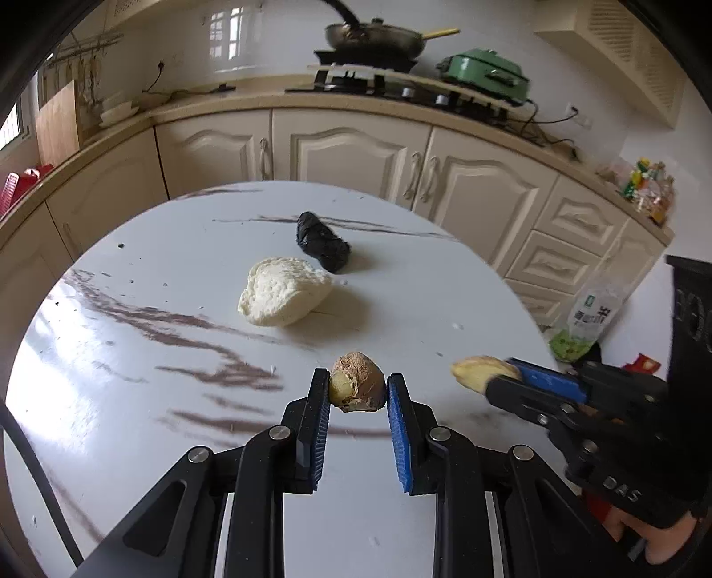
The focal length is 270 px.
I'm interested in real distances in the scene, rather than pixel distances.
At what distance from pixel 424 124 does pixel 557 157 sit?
387 millimetres

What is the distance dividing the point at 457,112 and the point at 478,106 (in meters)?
0.238

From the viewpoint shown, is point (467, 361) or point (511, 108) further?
point (511, 108)

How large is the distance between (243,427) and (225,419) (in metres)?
0.012

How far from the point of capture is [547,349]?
0.659 ft

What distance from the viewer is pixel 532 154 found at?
546mm

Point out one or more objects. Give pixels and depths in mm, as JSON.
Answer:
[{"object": "crumpled bag", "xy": [324, 241], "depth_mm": 220}, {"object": "counter", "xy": [215, 102], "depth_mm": 487}]

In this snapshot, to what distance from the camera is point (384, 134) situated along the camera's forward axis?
1.879 feet

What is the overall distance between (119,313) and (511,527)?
277 millimetres

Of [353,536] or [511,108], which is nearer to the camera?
[353,536]

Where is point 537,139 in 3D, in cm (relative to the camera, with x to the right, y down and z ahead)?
(59.1, -58.1, 66.6)

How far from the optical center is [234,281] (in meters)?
0.210

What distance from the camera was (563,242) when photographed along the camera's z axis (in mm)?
741

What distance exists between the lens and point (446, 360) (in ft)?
0.605

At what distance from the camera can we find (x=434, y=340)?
7.66 inches

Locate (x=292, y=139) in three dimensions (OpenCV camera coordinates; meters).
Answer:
(-0.168, -0.433, 0.591)

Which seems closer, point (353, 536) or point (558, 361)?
point (353, 536)

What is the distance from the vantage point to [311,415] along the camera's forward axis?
9.0 centimetres
